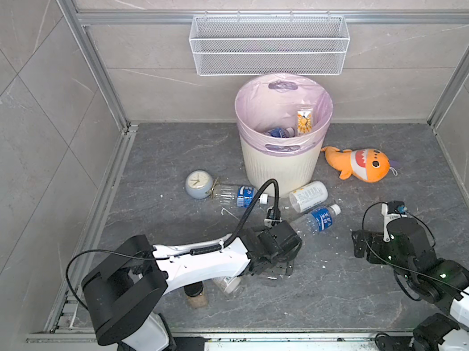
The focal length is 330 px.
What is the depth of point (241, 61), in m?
1.05
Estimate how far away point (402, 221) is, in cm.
65.6
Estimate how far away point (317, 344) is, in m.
0.77
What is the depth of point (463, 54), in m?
1.04
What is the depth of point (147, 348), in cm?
60.5
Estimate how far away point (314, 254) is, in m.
0.91
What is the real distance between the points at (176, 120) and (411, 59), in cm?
86.5
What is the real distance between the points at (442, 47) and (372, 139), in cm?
36.7
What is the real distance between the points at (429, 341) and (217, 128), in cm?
89.4
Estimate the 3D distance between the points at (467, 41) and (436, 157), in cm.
38.8
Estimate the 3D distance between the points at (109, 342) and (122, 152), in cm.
82.8
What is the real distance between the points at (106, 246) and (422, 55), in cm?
112.5
